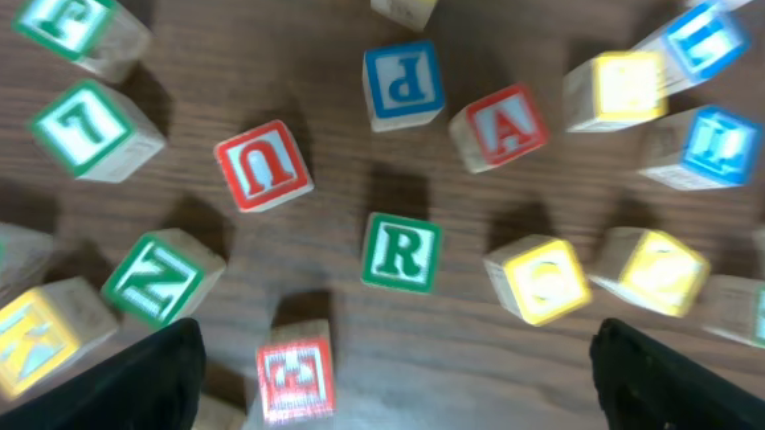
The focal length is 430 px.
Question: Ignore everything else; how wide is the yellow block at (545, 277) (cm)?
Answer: 3.1 centimeters.

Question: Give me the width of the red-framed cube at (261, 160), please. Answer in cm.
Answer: 3.1 centimeters.

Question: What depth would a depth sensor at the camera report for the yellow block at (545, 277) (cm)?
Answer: 18.6 centimeters.

